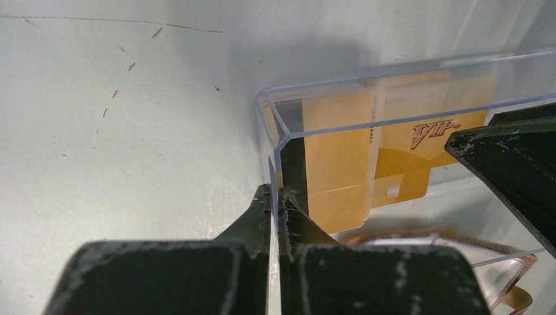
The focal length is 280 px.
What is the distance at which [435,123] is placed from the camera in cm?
16.0

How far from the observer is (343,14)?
0.444 feet

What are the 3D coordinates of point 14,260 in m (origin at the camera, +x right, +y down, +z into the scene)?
(-0.152, 0.058, 0.160)

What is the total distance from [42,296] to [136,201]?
0.094 meters

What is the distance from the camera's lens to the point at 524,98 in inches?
6.73

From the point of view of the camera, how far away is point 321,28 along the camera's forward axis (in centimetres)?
13.6

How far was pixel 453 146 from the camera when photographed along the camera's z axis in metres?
0.154

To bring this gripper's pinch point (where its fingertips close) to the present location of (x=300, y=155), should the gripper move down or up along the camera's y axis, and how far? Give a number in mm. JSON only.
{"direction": "up", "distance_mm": 20}

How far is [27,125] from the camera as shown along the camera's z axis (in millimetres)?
129

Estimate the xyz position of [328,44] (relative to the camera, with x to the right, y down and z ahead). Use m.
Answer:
(0.024, -0.057, 0.140)

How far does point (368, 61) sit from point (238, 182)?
0.324ft

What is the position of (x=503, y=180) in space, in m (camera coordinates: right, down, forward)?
(0.109, 0.011, 0.136)

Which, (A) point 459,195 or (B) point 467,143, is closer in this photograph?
(B) point 467,143

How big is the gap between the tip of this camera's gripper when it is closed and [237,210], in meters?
0.039

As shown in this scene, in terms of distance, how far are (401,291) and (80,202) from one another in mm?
172

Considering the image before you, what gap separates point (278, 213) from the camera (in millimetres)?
106

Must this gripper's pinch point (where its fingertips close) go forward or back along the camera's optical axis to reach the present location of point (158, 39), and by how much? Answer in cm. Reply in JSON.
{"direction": "back", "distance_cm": 2.5}

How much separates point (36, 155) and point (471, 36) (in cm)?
23.5

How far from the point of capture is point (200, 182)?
16.2 cm

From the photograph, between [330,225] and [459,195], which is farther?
[459,195]

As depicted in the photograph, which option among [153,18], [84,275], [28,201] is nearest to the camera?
[84,275]

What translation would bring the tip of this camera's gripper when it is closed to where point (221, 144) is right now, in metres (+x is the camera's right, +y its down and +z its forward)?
(-0.030, -0.027, 0.004)

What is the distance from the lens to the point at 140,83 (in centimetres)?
13.1

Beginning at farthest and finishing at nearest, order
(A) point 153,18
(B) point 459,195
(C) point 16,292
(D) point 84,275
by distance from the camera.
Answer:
(B) point 459,195 > (C) point 16,292 > (A) point 153,18 > (D) point 84,275

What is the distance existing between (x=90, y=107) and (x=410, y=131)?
165 mm

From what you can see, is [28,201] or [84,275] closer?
[84,275]

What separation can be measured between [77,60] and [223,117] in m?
0.067
